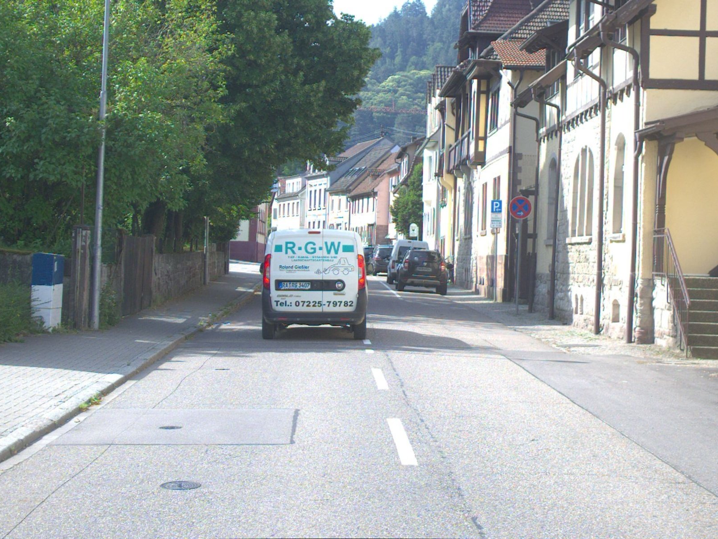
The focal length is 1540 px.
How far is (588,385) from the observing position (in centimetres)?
1846

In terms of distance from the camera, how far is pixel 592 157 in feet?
113

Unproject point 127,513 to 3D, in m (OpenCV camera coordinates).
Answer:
(-1.34, 1.40, 8.86)

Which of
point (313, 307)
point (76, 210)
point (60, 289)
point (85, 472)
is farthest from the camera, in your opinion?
point (76, 210)

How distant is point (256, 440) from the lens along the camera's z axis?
40.1ft

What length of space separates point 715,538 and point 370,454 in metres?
3.49

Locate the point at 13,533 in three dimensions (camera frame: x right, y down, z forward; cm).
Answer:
(-183, 139, 814)

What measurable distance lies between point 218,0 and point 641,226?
40.8 feet

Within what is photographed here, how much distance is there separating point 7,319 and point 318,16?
74.0 feet

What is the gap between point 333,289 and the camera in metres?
24.8

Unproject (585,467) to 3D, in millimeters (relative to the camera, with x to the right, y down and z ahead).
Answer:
(1653, 1432, 11252)

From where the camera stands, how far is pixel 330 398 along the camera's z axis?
15880mm

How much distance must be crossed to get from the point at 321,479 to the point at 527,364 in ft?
37.3

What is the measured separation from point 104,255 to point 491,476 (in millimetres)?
15101

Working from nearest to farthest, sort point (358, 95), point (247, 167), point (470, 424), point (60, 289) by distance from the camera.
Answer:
point (470, 424) < point (60, 289) < point (247, 167) < point (358, 95)

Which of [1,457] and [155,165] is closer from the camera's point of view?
[1,457]

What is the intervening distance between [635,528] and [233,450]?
3.88 m

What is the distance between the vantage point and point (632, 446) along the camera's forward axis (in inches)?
498

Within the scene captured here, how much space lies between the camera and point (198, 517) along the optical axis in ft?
28.9

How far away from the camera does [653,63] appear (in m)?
27.1

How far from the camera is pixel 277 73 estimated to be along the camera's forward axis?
38342 mm

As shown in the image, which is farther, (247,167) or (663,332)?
(247,167)

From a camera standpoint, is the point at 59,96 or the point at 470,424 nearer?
the point at 470,424
